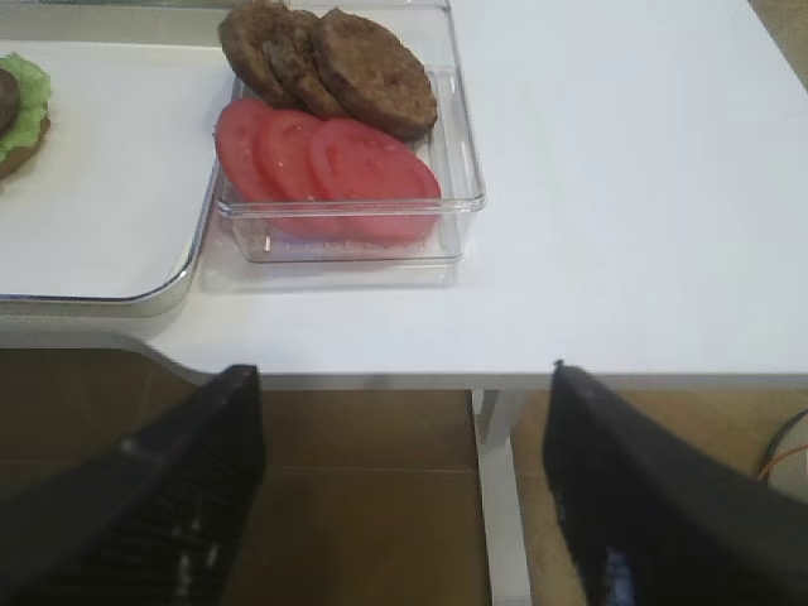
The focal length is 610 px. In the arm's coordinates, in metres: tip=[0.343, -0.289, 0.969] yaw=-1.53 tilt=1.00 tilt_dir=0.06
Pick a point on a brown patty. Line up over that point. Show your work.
Brown patty: pixel (371, 72)
Going straight down, the gripper lands at: (412, 572)
Error right in the picture ≈ -0.023 m
Error up in the picture ≈ 0.275 m
Picture right, in the arm's axes = (cos(yaw), sin(yaw)) = (cos(-1.53), sin(-1.53)) = (0.041, -0.999)
Picture up, in the arm's axes = (-sin(yaw), cos(yaw)) = (0.999, 0.041)
Move = error right × picture right + error up × picture up = -0.023 × (0.041, -0.999) + 0.275 × (0.999, 0.041) = (0.274, 0.034) m
New position = tip + move = (0.343, -0.289) + (0.274, 0.034) = (0.617, -0.255) m
Length of the move = √(0.274² + 0.034²) = 0.276 m
Already lined up (within 0.02 m)? 0.276 ≥ 0.02, so no
